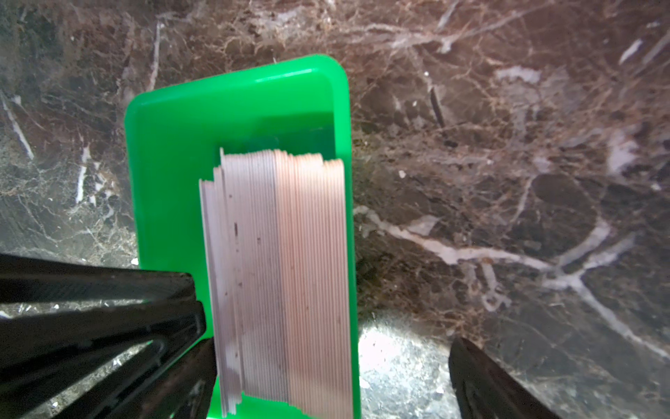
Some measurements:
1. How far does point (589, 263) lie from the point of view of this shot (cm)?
9.5 cm, roughly.
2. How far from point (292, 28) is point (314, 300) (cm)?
About 12.3 cm.
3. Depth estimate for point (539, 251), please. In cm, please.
Its depth is about 9.9 cm.
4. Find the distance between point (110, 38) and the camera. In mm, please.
The camera is 148 mm from point (110, 38).
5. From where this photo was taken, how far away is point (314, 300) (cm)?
7.7 cm or so.
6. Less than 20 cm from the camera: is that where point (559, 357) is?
Yes.
